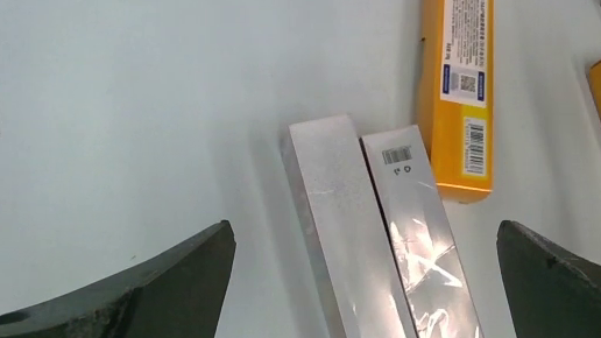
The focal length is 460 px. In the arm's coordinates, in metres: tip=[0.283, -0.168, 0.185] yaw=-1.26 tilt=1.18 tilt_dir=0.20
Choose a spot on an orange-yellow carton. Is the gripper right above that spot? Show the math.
Orange-yellow carton: pixel (454, 97)
Going straight down, the gripper lands at: (302, 275)
Error right in the image: about 0.101 m
Error up in the image: about 0.125 m
Image right, in the arm's axes = (cos(yaw), sin(yaw)) = (cos(-1.26), sin(-1.26)) = (0.306, -0.952)
Image up, in the arm's axes = (-sin(yaw), cos(yaw)) = (0.952, 0.306)
Move = error right * image right + error up * image up = 0.101 * (0.306, -0.952) + 0.125 * (0.952, 0.306) = (0.150, -0.058) m
Target = tip + move = (0.283, -0.168) + (0.150, -0.058) = (0.433, -0.226) m
Length of the move = sqrt(0.150^2 + (-0.058)^2) = 0.161 m
Lined up (within 0.02 m)? 0.161 >= 0.02, so no
